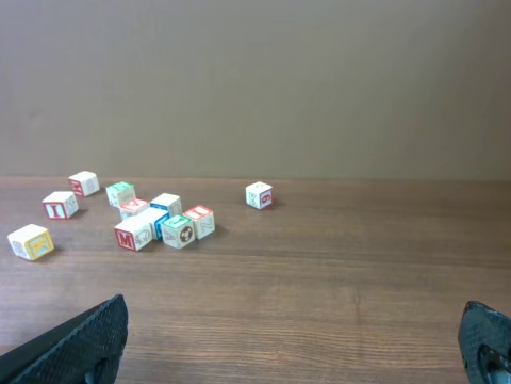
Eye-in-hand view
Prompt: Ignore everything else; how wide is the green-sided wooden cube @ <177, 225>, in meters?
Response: Close to 0.038 m.

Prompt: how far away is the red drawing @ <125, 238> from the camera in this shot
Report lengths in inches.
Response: Maybe 16.8 in.

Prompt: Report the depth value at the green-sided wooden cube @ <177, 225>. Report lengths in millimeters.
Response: 429 mm.

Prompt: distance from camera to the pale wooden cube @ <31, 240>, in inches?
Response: Somewhere near 16.0 in.

